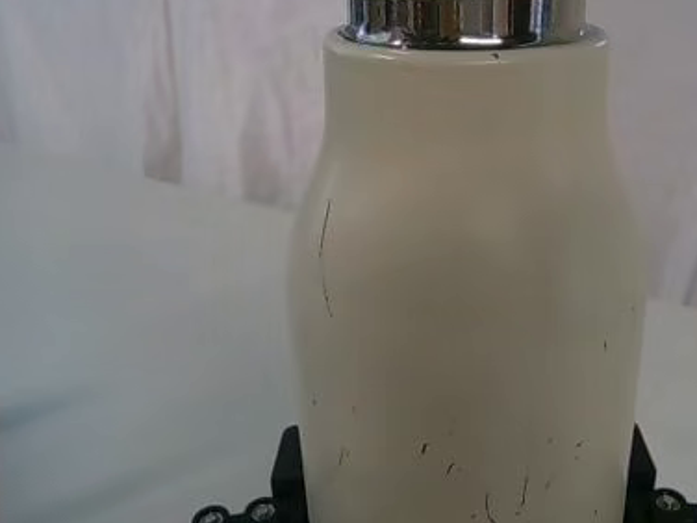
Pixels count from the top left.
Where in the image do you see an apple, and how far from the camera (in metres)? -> I don't see an apple.
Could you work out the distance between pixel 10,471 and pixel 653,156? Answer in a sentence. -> They're about 0.42 meters apart.
